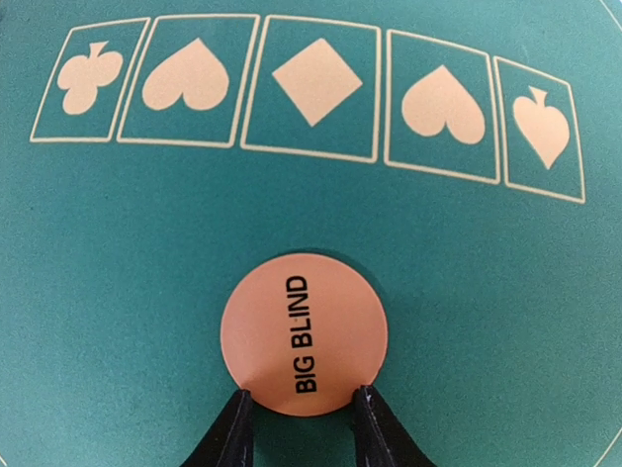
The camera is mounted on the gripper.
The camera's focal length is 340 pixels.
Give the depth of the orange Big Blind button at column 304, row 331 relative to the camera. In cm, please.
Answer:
Looks like 9.4 cm.
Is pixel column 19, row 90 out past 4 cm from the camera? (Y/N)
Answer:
Y.
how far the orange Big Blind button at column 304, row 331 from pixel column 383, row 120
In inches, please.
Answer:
It's about 2.8 in.
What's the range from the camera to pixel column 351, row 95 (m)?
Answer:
It's about 0.106 m away.
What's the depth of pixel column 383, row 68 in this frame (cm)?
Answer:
It's 10.8 cm away.
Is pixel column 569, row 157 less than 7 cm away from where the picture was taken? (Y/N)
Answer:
N.
